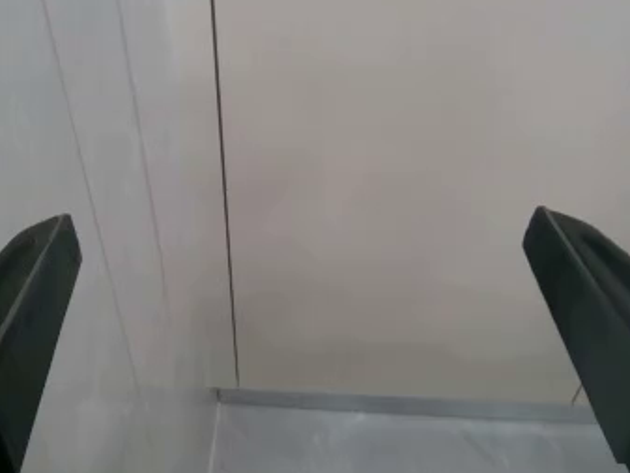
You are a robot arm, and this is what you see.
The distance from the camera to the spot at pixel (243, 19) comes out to 57.4 cm.
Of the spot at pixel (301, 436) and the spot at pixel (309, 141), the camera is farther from the spot at pixel (301, 436).
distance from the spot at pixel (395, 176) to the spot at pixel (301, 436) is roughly 37.1 cm
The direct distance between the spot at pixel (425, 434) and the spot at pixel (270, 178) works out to 41.4 cm.
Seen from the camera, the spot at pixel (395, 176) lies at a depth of 70.3 cm.
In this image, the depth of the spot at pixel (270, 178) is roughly 70.3 cm.
